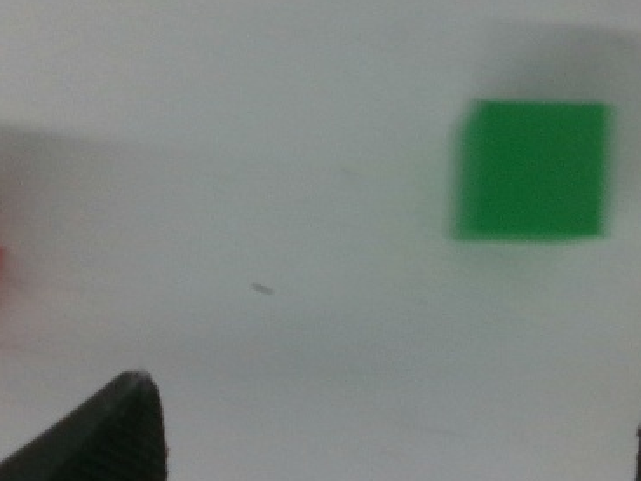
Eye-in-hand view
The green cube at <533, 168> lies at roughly 29.0 cm from the camera.
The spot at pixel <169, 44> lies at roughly 33.9 cm from the camera.
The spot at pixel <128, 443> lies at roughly 10.5 cm from the camera.
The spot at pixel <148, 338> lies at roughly 33.4 cm from the camera.
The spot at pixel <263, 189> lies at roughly 33.6 cm from the camera.
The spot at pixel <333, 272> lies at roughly 33.4 cm from the camera.
